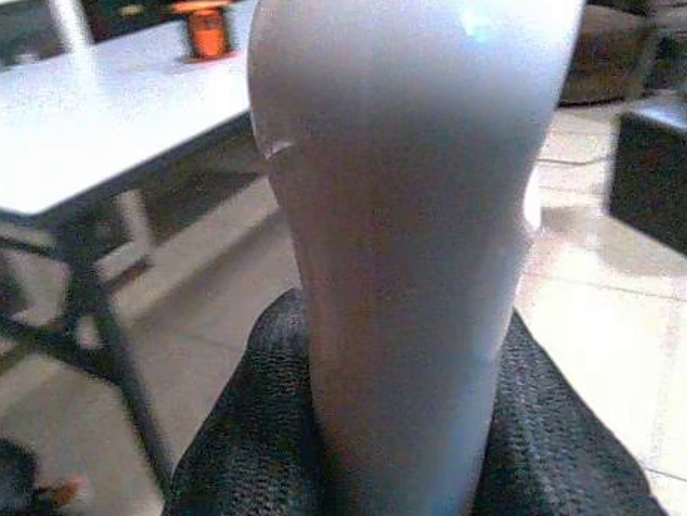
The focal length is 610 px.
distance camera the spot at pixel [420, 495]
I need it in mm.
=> Approx. 62 mm.
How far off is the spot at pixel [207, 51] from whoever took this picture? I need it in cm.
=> Approx. 88.9 cm.
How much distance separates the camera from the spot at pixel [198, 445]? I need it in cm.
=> Approx. 6.5 cm.
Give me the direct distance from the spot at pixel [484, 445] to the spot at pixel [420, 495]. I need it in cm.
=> Approx. 0.9 cm.
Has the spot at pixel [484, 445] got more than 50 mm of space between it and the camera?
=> Yes.
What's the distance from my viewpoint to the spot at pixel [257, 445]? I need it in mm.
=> Approx. 60 mm.
